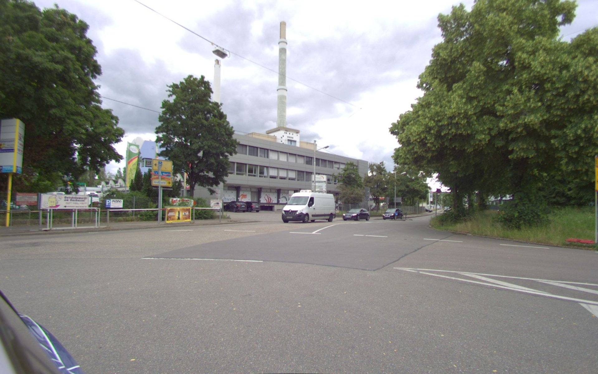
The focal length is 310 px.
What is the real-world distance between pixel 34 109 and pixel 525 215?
25.1 metres

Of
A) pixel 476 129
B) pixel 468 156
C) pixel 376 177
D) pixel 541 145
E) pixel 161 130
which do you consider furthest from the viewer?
pixel 376 177

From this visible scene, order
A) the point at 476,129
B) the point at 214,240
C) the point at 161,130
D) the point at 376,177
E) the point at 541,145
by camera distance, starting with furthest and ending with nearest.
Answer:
the point at 376,177, the point at 161,130, the point at 476,129, the point at 541,145, the point at 214,240

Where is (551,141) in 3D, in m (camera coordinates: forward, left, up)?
(13.78, -11.39, 1.94)

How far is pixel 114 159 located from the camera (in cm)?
1962

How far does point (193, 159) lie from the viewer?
79.2 feet

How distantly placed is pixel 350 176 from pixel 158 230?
38999 mm

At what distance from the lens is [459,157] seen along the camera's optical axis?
1933cm

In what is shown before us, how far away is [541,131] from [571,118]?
43.3 inches

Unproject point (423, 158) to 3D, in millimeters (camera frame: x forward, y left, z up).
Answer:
(18605, -7720, 1613)

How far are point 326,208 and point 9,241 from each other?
783 inches

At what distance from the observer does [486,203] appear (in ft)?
169

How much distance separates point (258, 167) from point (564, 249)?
154 ft

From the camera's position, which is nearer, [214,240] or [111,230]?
[214,240]

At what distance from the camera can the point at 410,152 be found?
1829cm

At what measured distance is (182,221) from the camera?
1876 centimetres

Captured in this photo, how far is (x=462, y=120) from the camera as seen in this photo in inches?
585

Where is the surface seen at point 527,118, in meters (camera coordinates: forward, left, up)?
(12.81, -9.59, 2.69)

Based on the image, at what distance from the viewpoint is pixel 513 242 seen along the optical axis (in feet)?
43.5

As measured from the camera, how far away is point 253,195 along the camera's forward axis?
188 ft

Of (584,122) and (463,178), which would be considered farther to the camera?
(463,178)

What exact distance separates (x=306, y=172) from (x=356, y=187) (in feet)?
52.1
